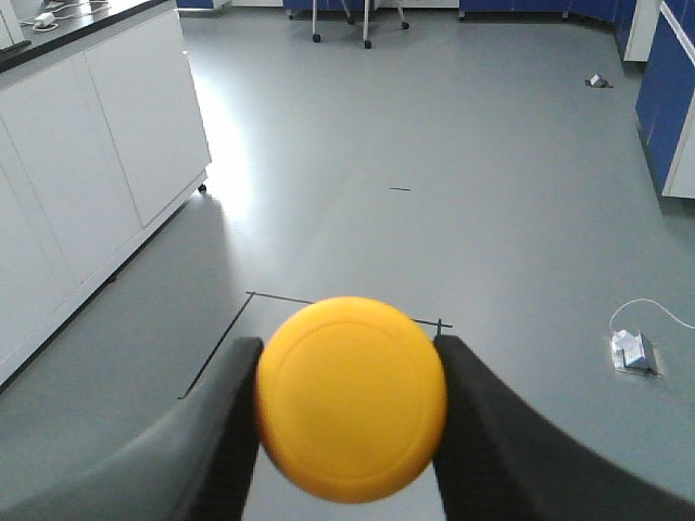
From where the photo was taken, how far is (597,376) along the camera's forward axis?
138.0 cm

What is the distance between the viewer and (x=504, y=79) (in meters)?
3.065

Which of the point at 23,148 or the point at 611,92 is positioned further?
the point at 611,92

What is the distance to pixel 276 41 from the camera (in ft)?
13.126

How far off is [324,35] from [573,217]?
2771mm

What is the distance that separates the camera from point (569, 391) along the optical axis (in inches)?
53.01

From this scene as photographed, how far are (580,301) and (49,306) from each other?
1.552 m

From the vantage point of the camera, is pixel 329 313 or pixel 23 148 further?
pixel 23 148

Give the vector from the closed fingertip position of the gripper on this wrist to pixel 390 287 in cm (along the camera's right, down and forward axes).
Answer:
(14.0, 11.1, 158.4)

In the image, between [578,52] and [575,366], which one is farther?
[578,52]

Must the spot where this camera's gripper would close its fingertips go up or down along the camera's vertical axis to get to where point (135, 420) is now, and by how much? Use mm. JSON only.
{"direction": "down", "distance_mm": 420}

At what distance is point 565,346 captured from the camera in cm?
146.3

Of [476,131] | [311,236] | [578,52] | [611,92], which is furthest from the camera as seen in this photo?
[578,52]

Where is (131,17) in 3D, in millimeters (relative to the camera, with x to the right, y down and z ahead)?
(-682, -717, 1725)

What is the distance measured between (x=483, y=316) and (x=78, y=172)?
126.5 cm

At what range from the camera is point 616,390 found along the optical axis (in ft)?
4.397

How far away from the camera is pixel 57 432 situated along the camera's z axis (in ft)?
4.444

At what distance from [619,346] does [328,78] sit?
2.406m

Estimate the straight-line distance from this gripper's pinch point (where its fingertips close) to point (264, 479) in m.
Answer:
1.214

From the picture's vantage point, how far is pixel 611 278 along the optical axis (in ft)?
5.483

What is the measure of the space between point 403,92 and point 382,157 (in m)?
0.771

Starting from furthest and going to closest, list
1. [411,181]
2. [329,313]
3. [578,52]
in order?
[578,52]
[411,181]
[329,313]

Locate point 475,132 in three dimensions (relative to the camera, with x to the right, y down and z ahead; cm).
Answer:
(61.0, -52.1, 255.4)

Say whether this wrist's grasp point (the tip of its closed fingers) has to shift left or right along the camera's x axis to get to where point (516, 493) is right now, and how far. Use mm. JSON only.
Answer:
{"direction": "right", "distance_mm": 21}

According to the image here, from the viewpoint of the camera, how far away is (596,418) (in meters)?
1.282

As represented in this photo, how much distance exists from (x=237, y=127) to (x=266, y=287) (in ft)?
4.356

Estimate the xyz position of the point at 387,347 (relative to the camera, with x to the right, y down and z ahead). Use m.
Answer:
(0.008, 0.020, 0.101)
